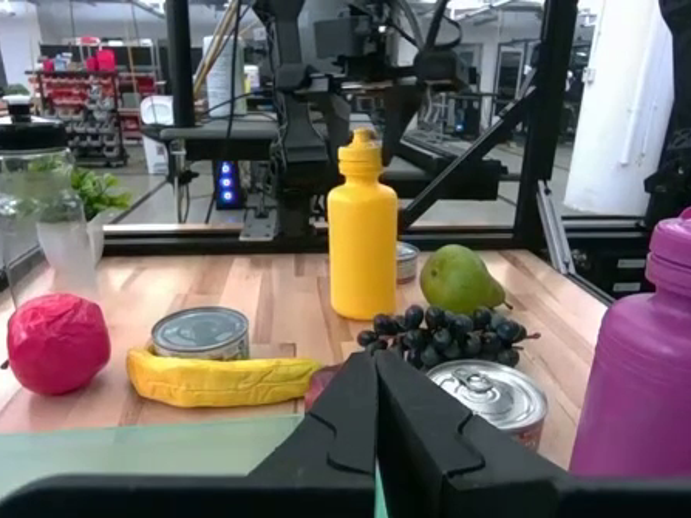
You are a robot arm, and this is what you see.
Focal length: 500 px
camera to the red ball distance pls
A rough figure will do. 15 in.
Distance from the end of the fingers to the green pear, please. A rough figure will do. 17 in.
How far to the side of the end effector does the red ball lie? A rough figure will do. Left by 9 in.
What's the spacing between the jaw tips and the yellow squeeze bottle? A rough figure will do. 16 in.
